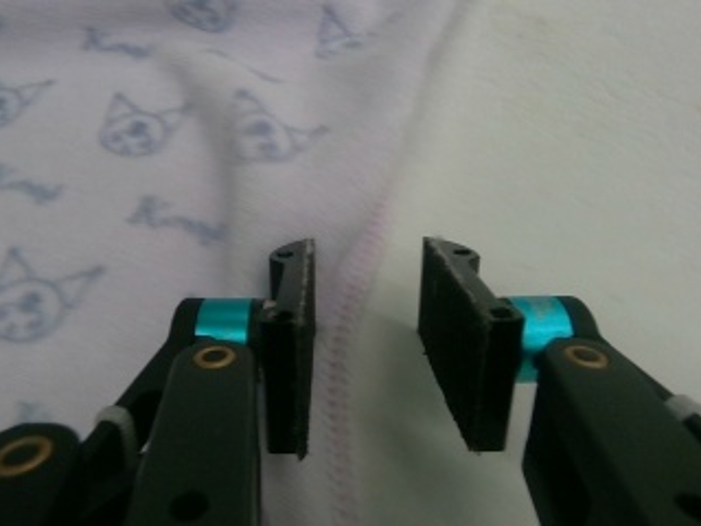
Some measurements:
<question>Determine whether the surface at (x=340, y=408) or the surface at (x=202, y=246) is closer to the camera.</question>
<answer>The surface at (x=340, y=408).</answer>
<question>Determine whether the surface at (x=250, y=301) or the surface at (x=244, y=277) is closer to the camera.</question>
<answer>The surface at (x=250, y=301).</answer>
<question>Determine whether the surface at (x=585, y=235) or the surface at (x=174, y=84) is closer to the camera.</question>
<answer>The surface at (x=585, y=235).</answer>
<question>What's the camera's distance to the surface at (x=480, y=29) (centimetres)? Round it. Don't use digits.</question>
<answer>Sixteen centimetres.</answer>
